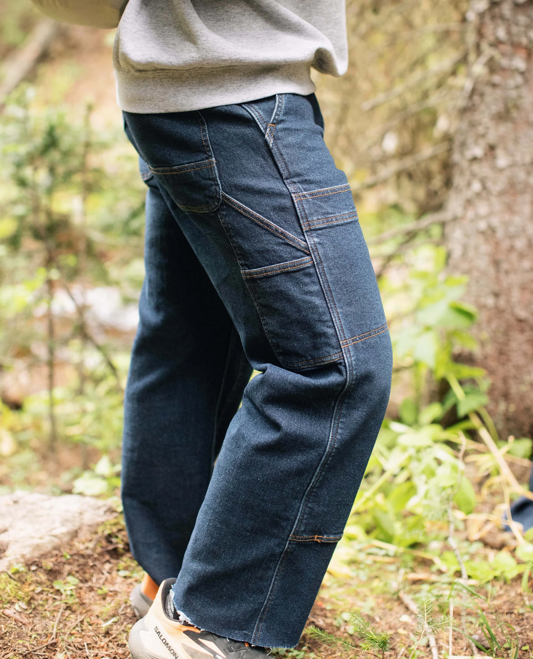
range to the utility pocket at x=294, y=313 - 115.1 cm.
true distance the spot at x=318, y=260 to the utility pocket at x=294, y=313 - 9.4 cm.
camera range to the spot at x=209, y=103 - 112.9 cm.
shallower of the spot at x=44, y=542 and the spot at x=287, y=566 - The spot at x=287, y=566.
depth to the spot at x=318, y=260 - 114.7 cm.
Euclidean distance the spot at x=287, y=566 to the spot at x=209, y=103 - 76.8 cm.
